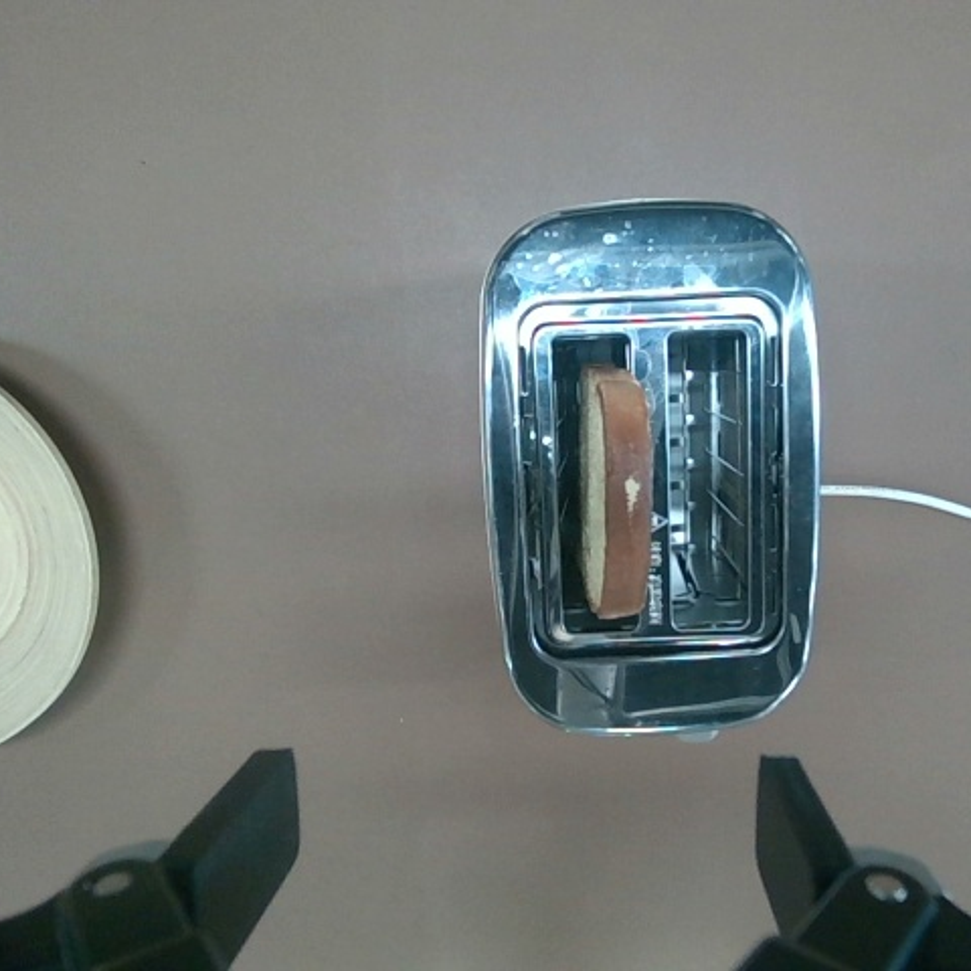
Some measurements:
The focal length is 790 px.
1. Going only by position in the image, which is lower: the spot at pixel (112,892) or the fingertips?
the spot at pixel (112,892)
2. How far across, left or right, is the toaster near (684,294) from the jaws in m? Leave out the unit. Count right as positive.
0.055
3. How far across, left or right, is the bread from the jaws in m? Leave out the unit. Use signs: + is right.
0.023
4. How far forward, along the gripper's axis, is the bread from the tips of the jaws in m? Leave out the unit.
0.148
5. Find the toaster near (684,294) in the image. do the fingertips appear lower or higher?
lower
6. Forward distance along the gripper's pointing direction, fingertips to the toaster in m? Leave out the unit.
0.196
